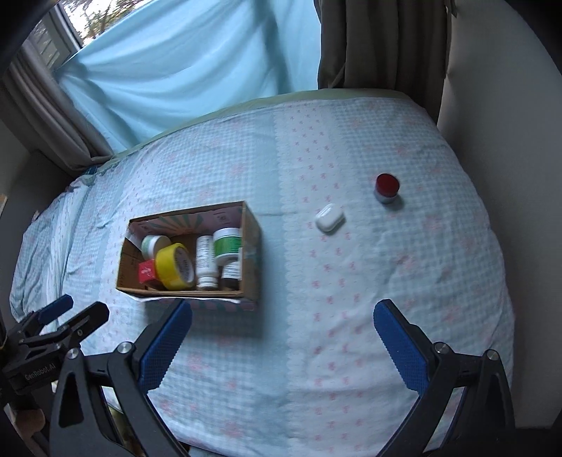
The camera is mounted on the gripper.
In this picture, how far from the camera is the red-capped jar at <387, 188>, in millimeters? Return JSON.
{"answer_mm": 391}
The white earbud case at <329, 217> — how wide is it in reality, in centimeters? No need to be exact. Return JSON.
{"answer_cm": 6}
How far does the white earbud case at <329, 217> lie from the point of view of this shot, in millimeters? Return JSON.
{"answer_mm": 417}
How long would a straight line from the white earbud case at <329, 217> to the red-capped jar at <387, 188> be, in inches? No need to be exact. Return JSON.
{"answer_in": 5}
